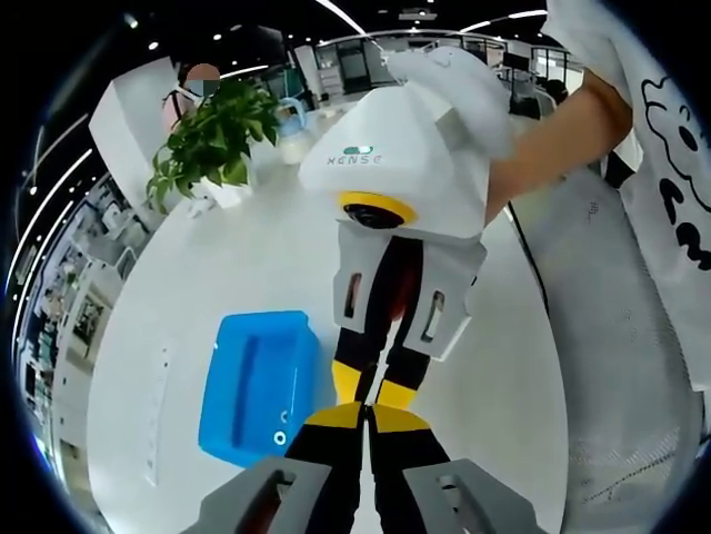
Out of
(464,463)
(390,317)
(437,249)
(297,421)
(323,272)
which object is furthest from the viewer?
(323,272)

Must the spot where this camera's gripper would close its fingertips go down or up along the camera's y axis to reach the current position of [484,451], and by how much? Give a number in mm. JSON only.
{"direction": "down", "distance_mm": 106}

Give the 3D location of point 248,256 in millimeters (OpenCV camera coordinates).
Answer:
(-226, -60, 403)

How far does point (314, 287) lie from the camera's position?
1.079ft

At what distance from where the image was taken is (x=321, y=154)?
75mm

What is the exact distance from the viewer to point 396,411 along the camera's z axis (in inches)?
4.03

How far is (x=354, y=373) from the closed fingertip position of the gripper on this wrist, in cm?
3.5

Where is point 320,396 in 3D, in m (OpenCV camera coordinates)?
(-0.053, 0.122, 0.241)

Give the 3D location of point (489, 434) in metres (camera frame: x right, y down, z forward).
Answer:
(0.124, 0.149, 0.182)

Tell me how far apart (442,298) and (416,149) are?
0.087 metres

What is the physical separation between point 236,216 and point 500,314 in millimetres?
596

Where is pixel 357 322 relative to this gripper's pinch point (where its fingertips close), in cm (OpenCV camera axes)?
(-1.0, -3.7, 3.3)

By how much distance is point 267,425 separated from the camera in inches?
8.96

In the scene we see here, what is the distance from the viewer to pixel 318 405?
235mm

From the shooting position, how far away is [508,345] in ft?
0.755

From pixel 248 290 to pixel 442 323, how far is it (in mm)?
330

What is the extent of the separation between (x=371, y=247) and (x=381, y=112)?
8.3 cm

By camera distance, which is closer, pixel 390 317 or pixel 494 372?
pixel 390 317

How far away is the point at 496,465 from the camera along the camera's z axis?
16.1cm

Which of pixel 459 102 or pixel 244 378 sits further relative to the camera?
pixel 244 378

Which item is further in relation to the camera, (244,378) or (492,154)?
(244,378)

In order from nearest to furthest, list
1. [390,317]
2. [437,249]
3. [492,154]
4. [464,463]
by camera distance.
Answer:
[464,463] < [492,154] < [437,249] < [390,317]

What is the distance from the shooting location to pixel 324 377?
25.3 centimetres

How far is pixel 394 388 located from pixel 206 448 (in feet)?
0.771

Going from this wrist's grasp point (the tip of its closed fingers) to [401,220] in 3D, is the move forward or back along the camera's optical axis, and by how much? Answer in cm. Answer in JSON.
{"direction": "back", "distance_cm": 3.2}

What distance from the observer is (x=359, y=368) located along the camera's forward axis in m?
0.147

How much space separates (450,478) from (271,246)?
1.408 ft
